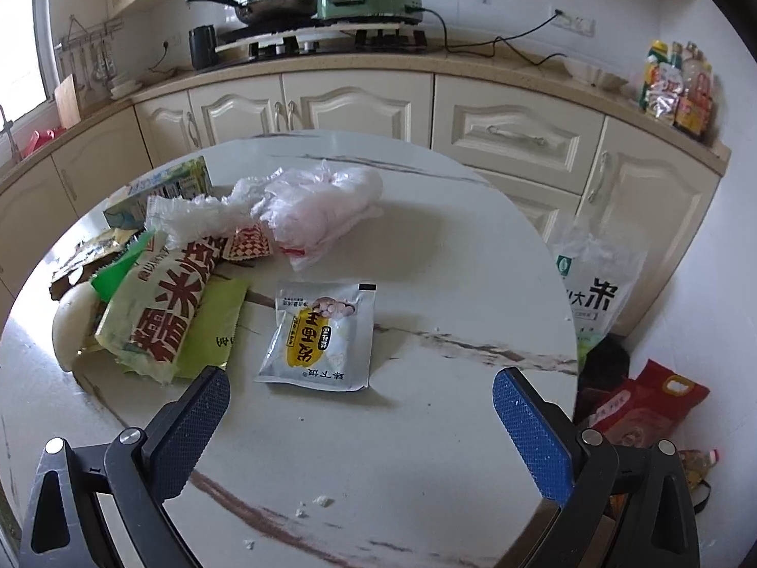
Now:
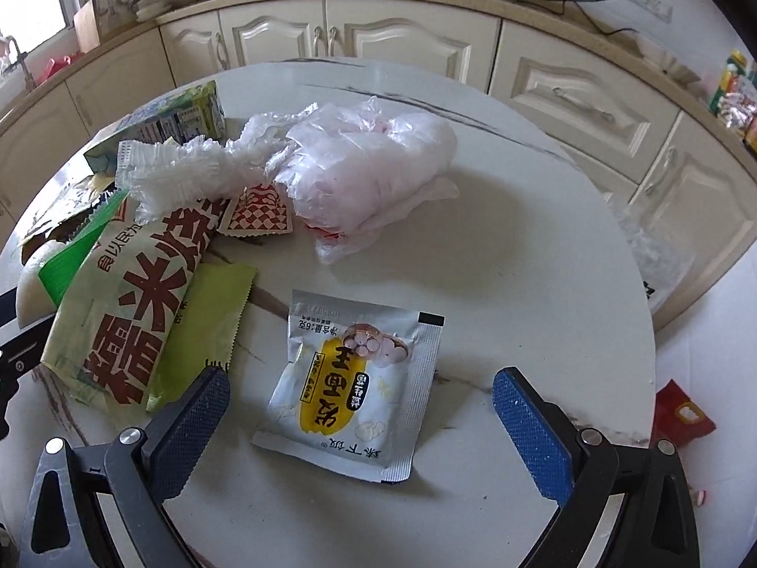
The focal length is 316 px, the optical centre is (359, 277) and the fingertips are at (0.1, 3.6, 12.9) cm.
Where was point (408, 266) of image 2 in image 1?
[355, 265]
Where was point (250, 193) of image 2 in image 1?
[241, 234]
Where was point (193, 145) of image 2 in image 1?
[199, 200]
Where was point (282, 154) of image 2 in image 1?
[262, 202]
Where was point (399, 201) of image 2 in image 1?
[343, 222]
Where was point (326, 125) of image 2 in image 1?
[290, 181]
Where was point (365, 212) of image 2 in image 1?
[321, 231]
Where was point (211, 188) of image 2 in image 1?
[215, 227]
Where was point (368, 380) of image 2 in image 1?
[331, 330]
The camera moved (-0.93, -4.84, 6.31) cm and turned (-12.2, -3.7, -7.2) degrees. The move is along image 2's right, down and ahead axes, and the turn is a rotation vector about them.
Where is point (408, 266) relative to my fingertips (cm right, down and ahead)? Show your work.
Same point in image 1: (355, 265)
Lens distortion: small
Corrected for the turn = (355, 265) rotated by (12.2, 3.7, 7.2) degrees = (382, 197)
Shift in y = 197 - 266 = -69 px
Pixels from centre = 197 - 277 = -80 px
Depth = (focal length * move down - pixels from centre * move ahead) / shift = (316 * (-4.84) - (-80) * 6.31) / (-69) = (-1529.44 - (-504.8)) / (-69) = -1024.64 / (-69) = 14.8 cm
Right of the camera = (x - centre x) * depth / focal length = (408 - 359) * 14.8 / 316 = 2.3 cm
Down from the camera = (y - centre y) * depth / focal length = (266 - 277) * 14.8 / 316 = -0.5 cm
Offset = (right, down, depth) - fingertips = (2.3, -0.5, 14.8) - (0.1, 3.6, 12.9) = (2.2, -4.1, 1.9) cm
Between the fingers? no
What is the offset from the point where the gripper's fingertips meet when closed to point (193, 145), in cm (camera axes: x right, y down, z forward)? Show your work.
Same point in image 1: (199, 200)
Lens distortion: too large to triangulate
Depth by eye ≈ 14.3 cm
Right of the camera ≈ -9.0 cm
Down from the camera ≈ -7.1 cm
Offset = (right, down, depth) - fingertips = (-9.0, -7.1, 14.3) - (0.1, 3.6, 12.9) = (-9.1, -10.7, 1.4) cm
Between the fingers? no
